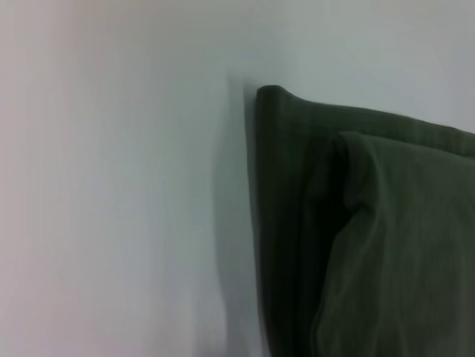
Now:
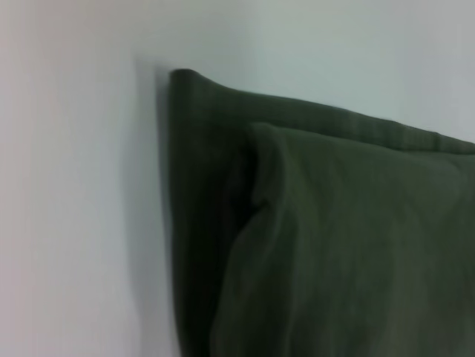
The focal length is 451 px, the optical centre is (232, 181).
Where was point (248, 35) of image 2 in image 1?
[320, 50]
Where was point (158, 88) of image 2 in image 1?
[247, 102]
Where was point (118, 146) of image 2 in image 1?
[216, 155]
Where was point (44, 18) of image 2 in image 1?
[156, 43]
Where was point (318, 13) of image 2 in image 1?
[381, 26]
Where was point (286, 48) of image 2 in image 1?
[354, 61]
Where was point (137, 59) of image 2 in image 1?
[229, 77]
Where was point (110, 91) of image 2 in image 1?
[209, 106]
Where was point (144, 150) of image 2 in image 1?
[236, 159]
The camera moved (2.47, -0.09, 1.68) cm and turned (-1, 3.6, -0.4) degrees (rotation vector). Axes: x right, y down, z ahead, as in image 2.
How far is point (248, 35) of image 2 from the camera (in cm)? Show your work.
Match in image 1: (320, 50)
Lens distortion: small
With the camera's turn undone = (320, 50) rotated by (1, -3.6, 0.4) degrees = (292, 43)
Disparity in x = 292 - 248 = 44 px
Pixels from centre = 292 - 232 = 60 px
Depth = (focal length * move right - pixels from centre * move ahead) / disparity = (451 * 2.47 - 60 * 1.68) / 44 = (1113.97 - 100.8) / 44 = 1013.17 / 44 = 23.0 cm
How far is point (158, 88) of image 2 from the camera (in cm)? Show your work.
Match in image 1: (247, 102)
Lens distortion: small
With the camera's turn undone = (247, 102) rotated by (1, -3.6, 0.4) degrees = (219, 94)
Disparity in x = 219 - 158 = 61 px
Pixels from centre = 219 - 232 = -13 px
Depth = (focal length * move right - pixels from centre * move ahead) / disparity = (451 * 2.47 - (-13) * 1.68) / 61 = (1113.97 - (-21.84)) / 61 = 1135.81 / 61 = 18.6 cm
